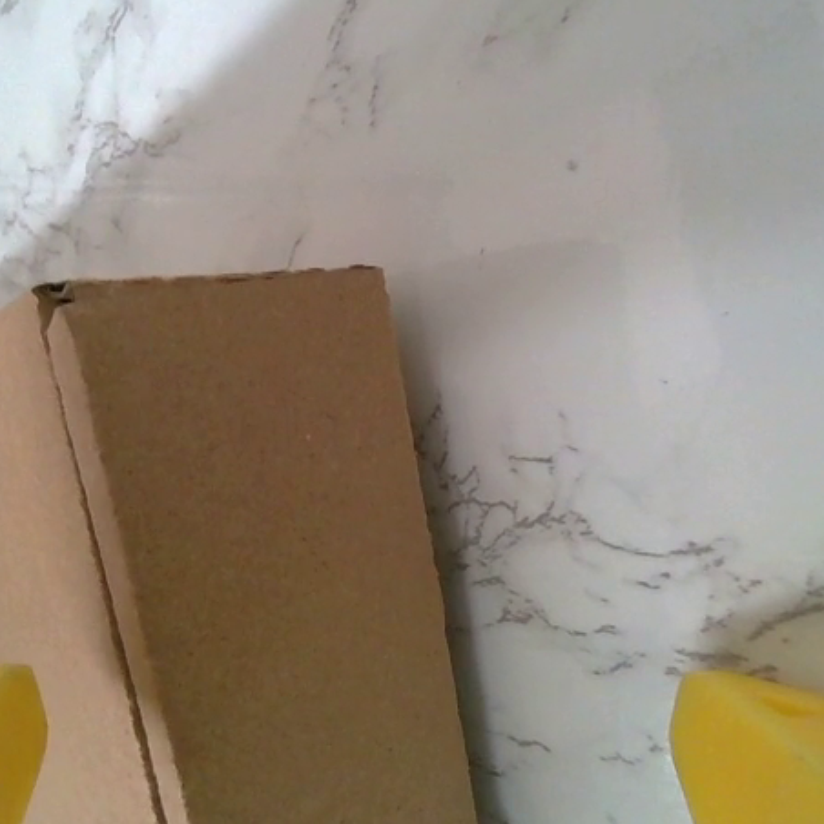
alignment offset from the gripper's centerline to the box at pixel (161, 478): left: 2.4 centimetres / up: 3.0 centimetres
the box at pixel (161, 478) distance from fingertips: 3.9 centimetres
